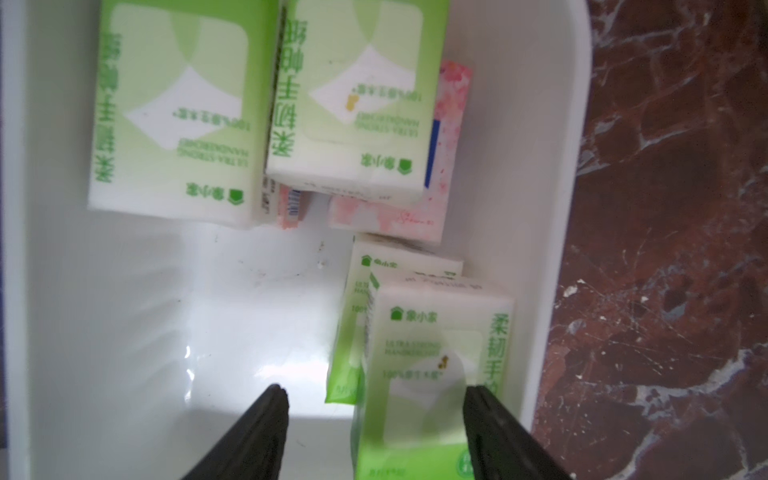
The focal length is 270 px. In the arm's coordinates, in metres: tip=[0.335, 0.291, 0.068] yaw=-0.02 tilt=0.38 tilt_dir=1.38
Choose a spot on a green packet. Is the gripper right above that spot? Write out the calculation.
Green packet: pixel (185, 79)
Going straight down, the gripper lands at: (377, 395)
Offset right in the image: about -0.056 m
Offset up in the image: about 0.095 m
Image right, in the arm's axes = (cos(yaw), sin(yaw)) = (cos(-0.02), sin(-0.02)) = (1.000, -0.020)
Image up, in the arm's axes = (-sin(yaw), cos(yaw)) = (0.020, 1.000)
Move = offset right * image right + offset up * image up = -0.056 * (1.000, -0.020) + 0.095 * (0.020, 1.000) = (-0.054, 0.096) m
Target = tip + move = (0.335, 0.291) + (-0.054, 0.096) = (0.281, 0.387) m
Distance to move = sqrt((-0.054)^2 + 0.096^2) = 0.110 m
Lined up (within 0.02 m)? 0.110 >= 0.02, so no
